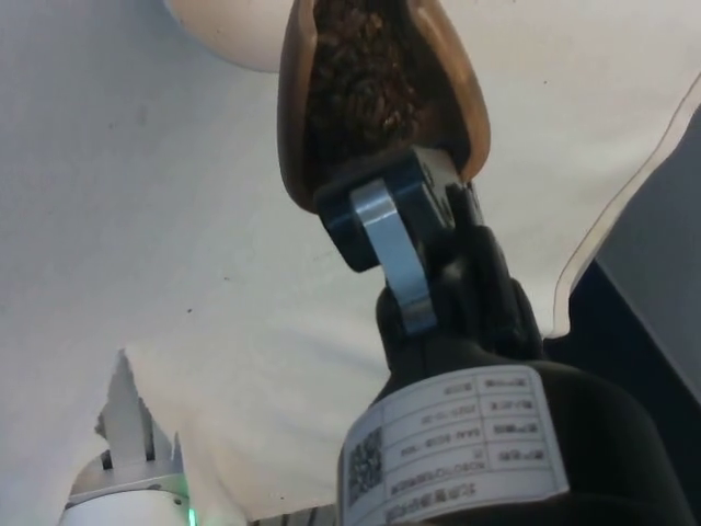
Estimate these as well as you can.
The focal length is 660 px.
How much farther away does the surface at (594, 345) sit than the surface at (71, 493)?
0.882 m.
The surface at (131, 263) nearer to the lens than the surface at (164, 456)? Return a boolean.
True
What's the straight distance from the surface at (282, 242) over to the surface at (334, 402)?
0.261 m.
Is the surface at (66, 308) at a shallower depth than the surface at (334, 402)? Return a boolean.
True
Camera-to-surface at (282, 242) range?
0.493 m.
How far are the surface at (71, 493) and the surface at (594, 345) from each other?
1.204 m.
